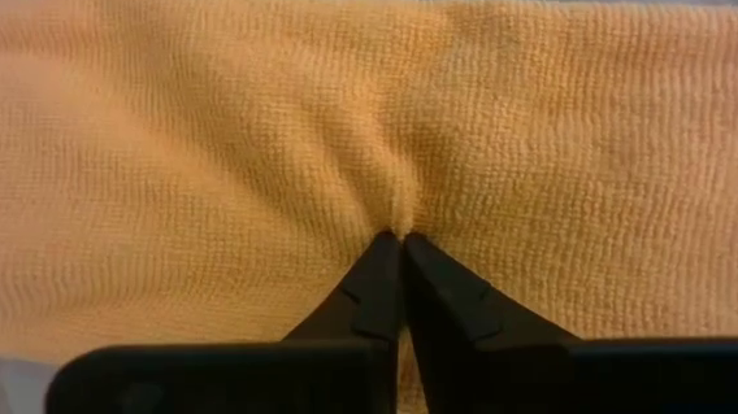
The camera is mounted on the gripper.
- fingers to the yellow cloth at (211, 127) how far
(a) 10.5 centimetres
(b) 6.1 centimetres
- b
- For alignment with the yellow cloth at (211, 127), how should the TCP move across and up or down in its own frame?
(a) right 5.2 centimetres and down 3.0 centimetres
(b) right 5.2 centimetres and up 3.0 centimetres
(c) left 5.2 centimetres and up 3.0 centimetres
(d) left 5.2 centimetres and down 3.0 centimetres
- c
